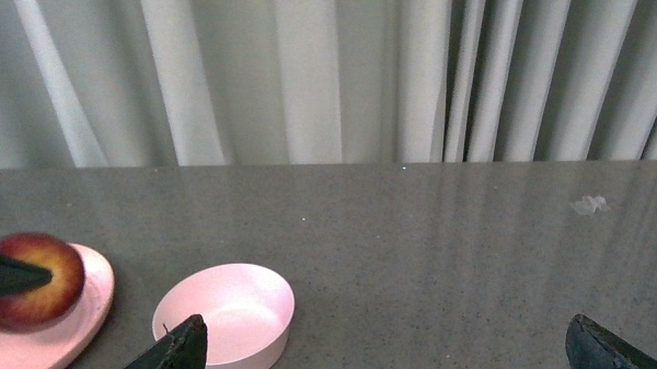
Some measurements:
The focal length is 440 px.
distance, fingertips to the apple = 332 millimeters
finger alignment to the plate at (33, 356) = 292 millimeters left; 221 millimeters down
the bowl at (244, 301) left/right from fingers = 117 millimeters left
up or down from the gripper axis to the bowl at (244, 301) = down
